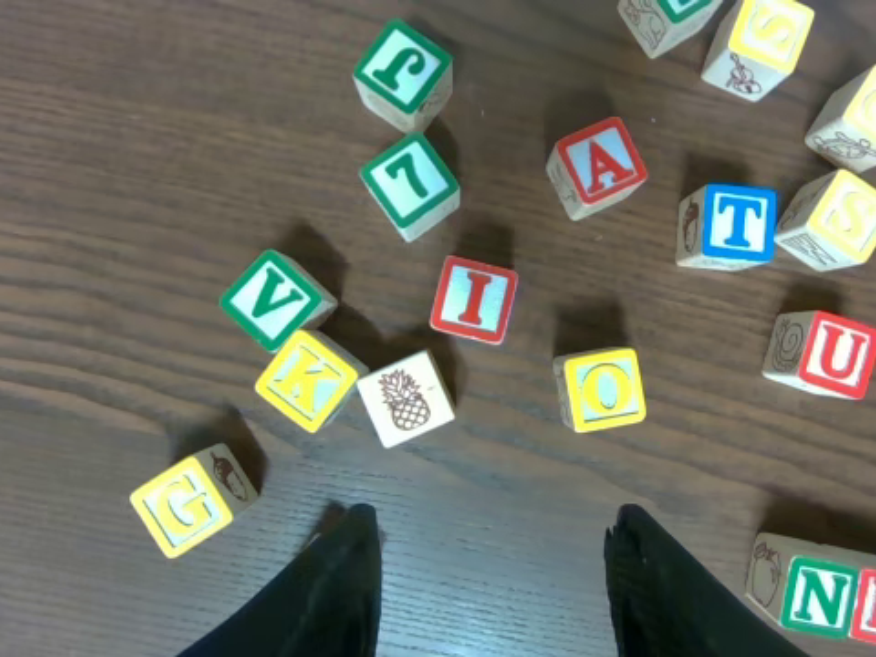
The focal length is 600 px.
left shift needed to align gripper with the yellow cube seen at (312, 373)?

yes

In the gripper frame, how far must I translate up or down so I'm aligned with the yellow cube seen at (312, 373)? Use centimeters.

down: 4.5cm

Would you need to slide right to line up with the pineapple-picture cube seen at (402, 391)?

no

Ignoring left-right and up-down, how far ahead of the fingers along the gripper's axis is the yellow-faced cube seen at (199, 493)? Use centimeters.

about 10.6cm

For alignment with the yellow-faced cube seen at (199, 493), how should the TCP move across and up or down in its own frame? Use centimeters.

left: 11.1cm, then down: 8.5cm

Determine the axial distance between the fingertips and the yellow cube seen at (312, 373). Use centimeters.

about 12.9cm

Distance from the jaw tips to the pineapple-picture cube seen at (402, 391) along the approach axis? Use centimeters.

about 12.7cm

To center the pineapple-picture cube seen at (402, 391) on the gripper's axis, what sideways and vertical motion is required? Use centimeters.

left: 3.4cm, then down: 5.2cm

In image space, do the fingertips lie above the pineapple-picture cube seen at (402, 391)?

no

